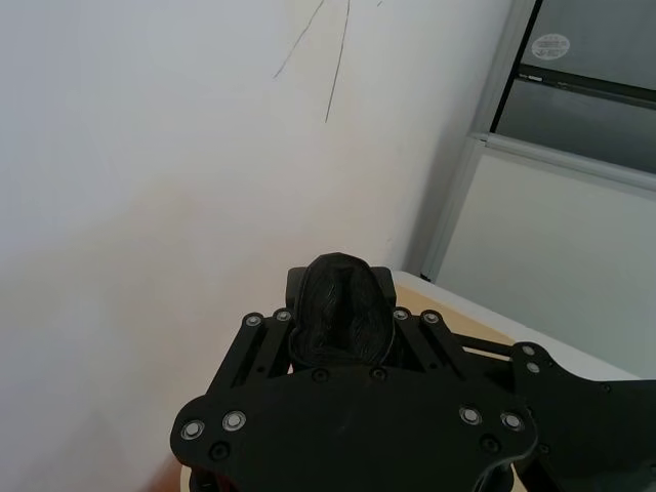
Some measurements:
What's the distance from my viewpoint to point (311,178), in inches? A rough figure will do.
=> Approximately 14 inches
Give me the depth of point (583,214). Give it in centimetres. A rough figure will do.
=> Approximately 71 centimetres
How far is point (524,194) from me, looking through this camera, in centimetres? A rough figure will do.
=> Approximately 75 centimetres
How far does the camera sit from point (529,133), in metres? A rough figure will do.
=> Approximately 1.05 metres
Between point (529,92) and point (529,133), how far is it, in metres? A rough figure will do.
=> Approximately 0.10 metres
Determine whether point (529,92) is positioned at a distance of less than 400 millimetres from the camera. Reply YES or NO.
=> NO
